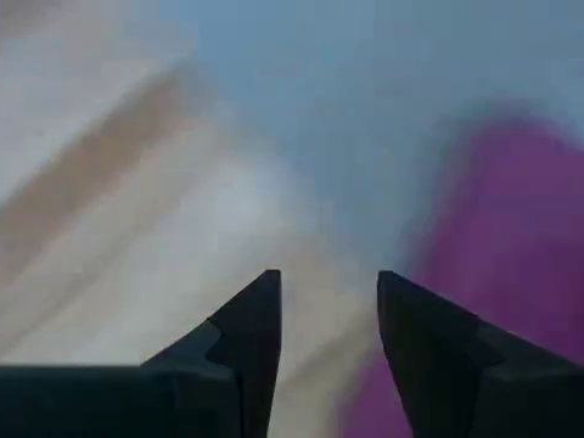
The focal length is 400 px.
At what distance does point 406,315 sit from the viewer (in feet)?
0.28

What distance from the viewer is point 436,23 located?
0.26 meters

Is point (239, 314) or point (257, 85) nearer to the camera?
point (239, 314)

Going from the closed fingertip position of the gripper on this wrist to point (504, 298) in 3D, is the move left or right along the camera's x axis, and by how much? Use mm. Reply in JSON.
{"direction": "right", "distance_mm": 109}

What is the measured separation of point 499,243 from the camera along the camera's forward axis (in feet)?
0.75

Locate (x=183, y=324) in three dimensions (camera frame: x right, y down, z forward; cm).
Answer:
(-5.9, 5.7, 21.5)

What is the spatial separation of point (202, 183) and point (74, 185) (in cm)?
6.8

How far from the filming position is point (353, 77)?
9.71 inches

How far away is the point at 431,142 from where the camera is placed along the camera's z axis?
0.818 ft

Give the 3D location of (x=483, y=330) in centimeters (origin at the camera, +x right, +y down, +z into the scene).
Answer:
(3.5, 2.0, 7.0)

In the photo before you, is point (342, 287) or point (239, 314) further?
point (342, 287)

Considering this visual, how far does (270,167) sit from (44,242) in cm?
12.8

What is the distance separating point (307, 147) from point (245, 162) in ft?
0.12

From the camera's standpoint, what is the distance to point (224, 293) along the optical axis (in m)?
0.22

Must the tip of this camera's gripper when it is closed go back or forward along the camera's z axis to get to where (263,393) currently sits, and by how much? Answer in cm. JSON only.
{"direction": "back", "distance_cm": 3.2}

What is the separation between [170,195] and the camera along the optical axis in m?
0.22

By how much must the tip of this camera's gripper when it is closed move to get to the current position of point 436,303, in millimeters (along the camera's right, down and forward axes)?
(18, -2, -27)

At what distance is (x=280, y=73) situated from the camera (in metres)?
0.24

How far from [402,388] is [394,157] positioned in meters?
0.18

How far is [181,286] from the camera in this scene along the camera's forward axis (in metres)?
0.22

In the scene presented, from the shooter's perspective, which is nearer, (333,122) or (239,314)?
(239,314)

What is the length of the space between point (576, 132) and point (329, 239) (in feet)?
0.63

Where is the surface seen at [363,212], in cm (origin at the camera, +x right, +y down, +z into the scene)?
(4.3, -0.4, 23.8)

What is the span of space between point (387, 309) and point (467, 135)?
0.20 m

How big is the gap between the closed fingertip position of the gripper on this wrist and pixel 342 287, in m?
0.12
